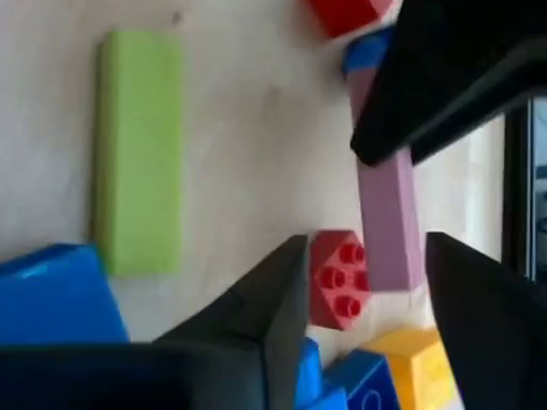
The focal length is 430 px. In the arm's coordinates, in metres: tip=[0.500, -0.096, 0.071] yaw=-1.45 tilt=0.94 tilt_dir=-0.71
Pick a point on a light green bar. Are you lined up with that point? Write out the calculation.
Light green bar: pixel (139, 148)
Spot straight below the gripper: (213, 255)
Gap right in the image ≈ -0.038 m
Gap up in the image ≈ 0.031 m
Image right, in the arm's axes = (cos(yaw), sin(yaw)) = (cos(-1.45), sin(-1.45)) = (0.121, -0.993)
Image up, in the arm's axes = (-sin(yaw), cos(yaw)) = (0.993, 0.121)
Move = gap right × image right + gap up × image up = -0.038 × (0.121, -0.993) + 0.031 × (0.993, 0.121) = (0.026, 0.041) m
New position = tip + move = (0.500, -0.096) + (0.026, 0.041) = (0.526, -0.055) m
Length of the move = √(0.026² + 0.041²) = 0.049 m
Lined up (within 0.02 m)? 0.049 ≥ 0.02, so no
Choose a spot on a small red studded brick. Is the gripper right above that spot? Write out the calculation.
Small red studded brick: pixel (338, 281)
Spot straight below the gripper: (213, 255)
Gap right in the image ≈ 0.052 m
Gap up in the image ≈ -0.009 m
Image right, in the arm's axes = (cos(yaw), sin(yaw)) = (cos(-1.45), sin(-1.45)) = (0.121, -0.993)
Image up, in the arm's axes = (-sin(yaw), cos(yaw)) = (0.993, 0.121)
Move = gap right × image right + gap up × image up = 0.052 × (0.121, -0.993) + (-0.009) × (0.993, 0.121) = (-0.003, -0.053) m
New position = tip + move = (0.500, -0.096) + (-0.003, -0.053) = (0.497, -0.149) m
Length of the move = √((-0.003)² + (-0.053)²) = 0.053 m
Lined up (within 0.02 m)? 0.053 ≥ 0.02, so no
